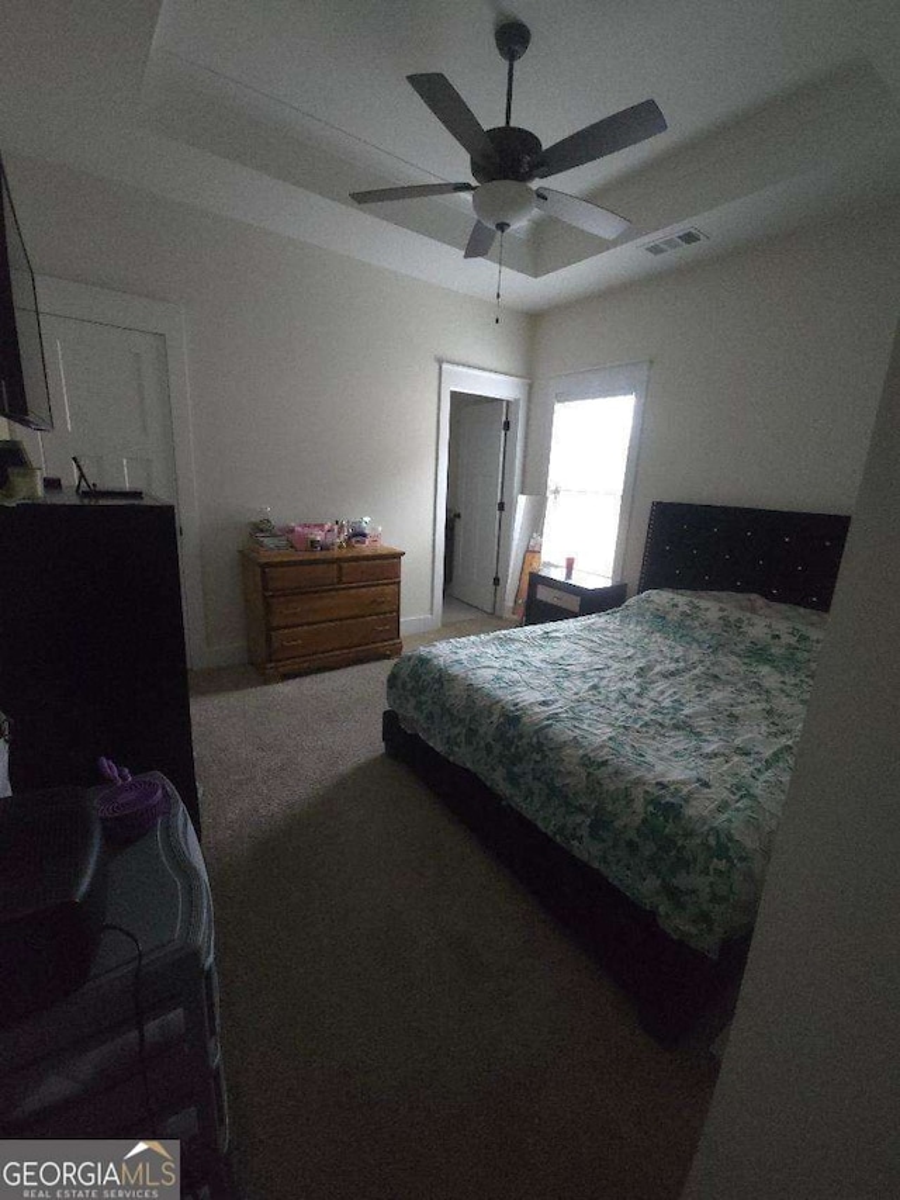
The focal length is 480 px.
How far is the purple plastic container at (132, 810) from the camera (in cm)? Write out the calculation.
Opposite edges: (97, 802), (166, 802)
Physical size ≈ 14.4 cm
Apparent size = 166 - 97 = 69 px
Distance from the camera = focal length · physical size / apparent size = 480 · 14.4 / 69 = 100.2 cm
